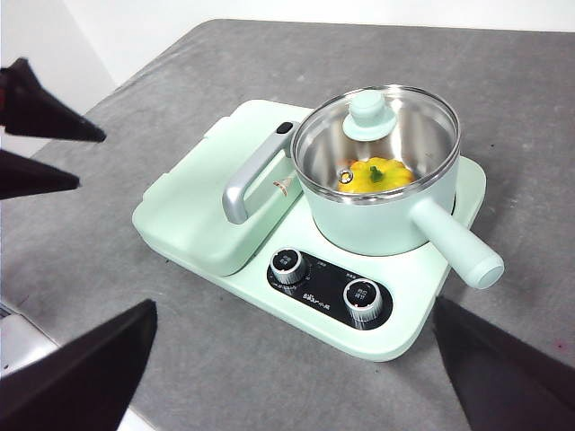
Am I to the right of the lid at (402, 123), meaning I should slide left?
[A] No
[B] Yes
[A] No
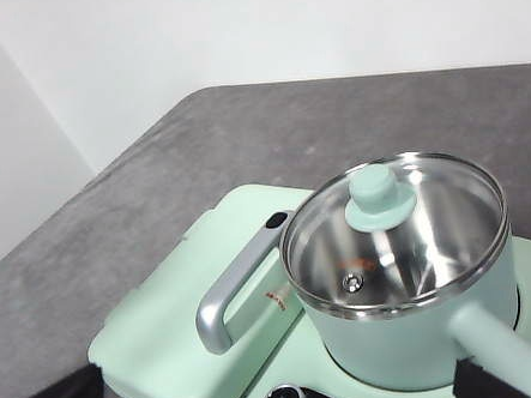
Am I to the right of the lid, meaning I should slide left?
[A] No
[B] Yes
[A] No
